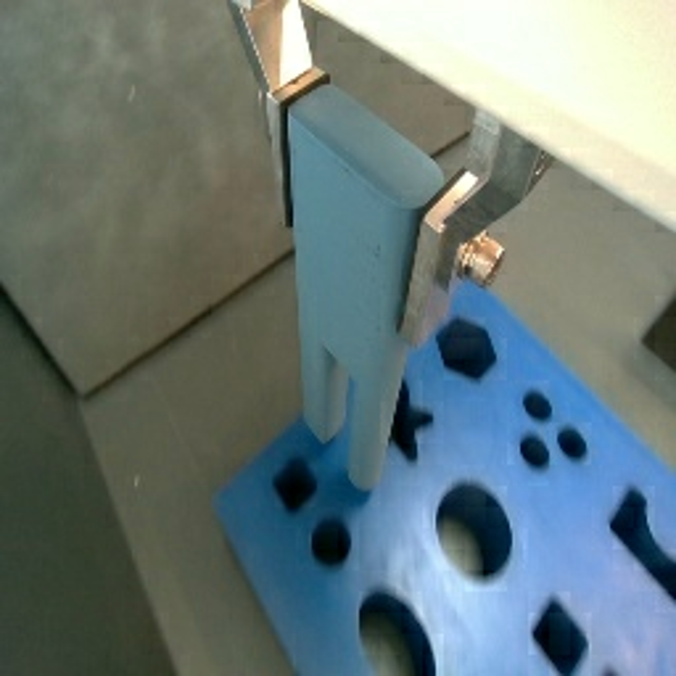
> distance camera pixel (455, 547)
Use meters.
0.273
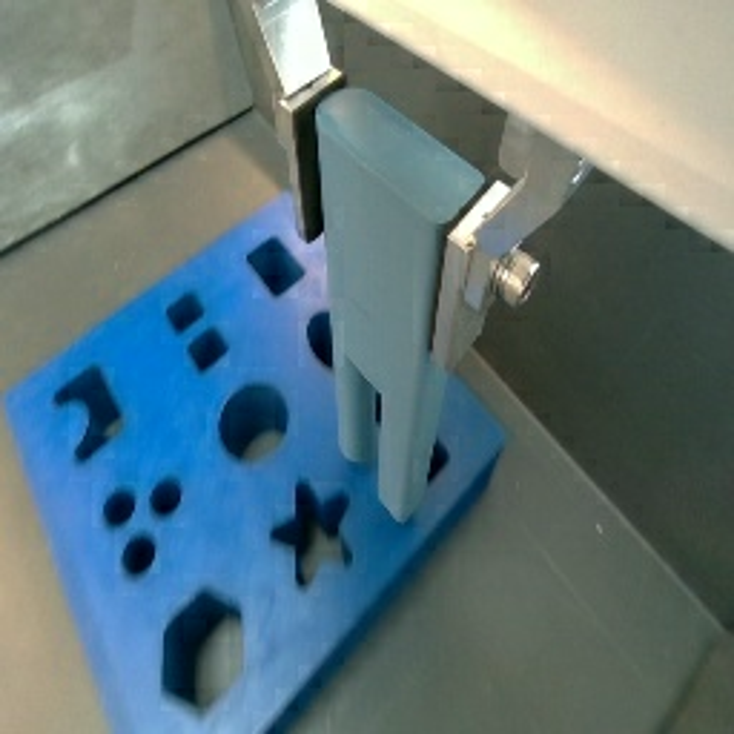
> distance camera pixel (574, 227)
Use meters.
0.264
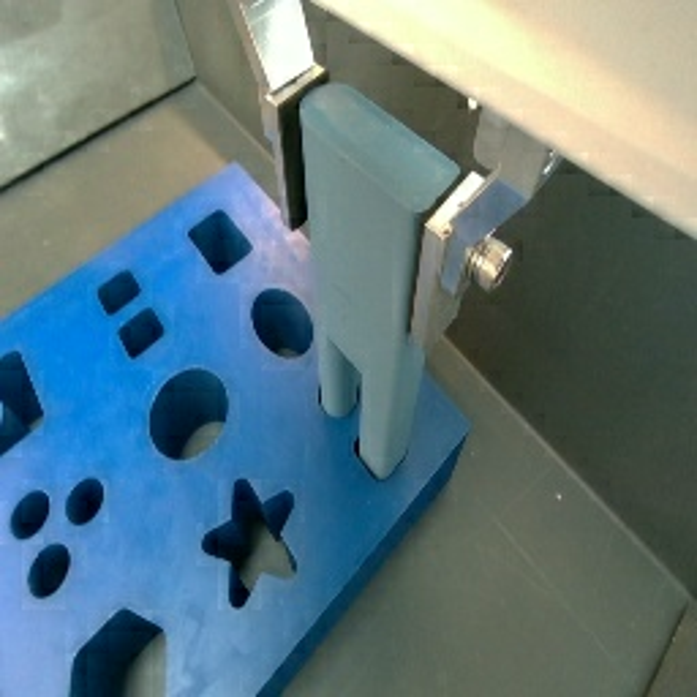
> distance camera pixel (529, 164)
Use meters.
0.089
